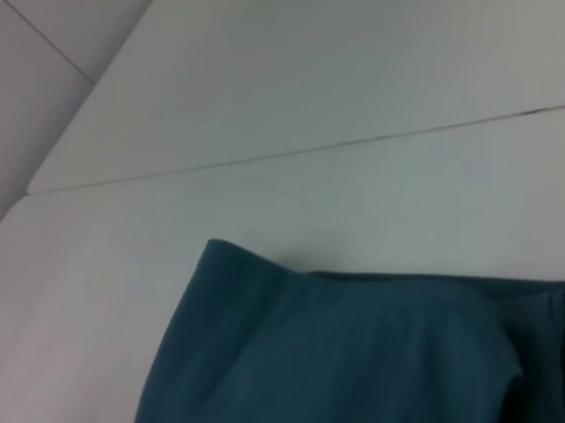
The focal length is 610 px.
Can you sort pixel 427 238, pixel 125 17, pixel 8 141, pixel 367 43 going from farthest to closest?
pixel 125 17, pixel 8 141, pixel 367 43, pixel 427 238

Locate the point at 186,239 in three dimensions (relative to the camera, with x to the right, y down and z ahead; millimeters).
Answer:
(-83, 24, 533)

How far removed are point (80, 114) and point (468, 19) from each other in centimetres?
63.4

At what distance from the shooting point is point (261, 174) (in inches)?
20.46

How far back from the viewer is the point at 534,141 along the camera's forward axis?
1.178 ft

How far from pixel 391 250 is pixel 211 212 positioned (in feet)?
0.677

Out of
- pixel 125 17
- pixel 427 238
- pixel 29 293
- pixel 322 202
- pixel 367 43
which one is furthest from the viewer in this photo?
pixel 125 17

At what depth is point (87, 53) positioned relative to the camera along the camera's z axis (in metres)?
0.991

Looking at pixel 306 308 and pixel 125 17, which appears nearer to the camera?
pixel 306 308

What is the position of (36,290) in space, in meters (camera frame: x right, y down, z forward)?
(-0.256, 0.083, 0.655)

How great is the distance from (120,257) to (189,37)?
371 millimetres

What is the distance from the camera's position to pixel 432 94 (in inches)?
17.42

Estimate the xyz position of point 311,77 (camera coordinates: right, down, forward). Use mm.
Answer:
(27, -124, 566)

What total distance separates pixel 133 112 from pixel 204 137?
21.0 centimetres

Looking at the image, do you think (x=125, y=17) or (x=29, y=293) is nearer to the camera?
(x=29, y=293)

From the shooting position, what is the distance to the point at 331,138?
0.487 m

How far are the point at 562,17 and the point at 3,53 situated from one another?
768mm

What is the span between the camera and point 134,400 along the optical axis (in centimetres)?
44.5

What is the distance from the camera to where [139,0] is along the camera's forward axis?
1.055 m

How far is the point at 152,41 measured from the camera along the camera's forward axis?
3.034 feet

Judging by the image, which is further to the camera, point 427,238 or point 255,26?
point 255,26

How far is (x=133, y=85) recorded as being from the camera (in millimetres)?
861

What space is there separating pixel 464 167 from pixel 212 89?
0.380 meters
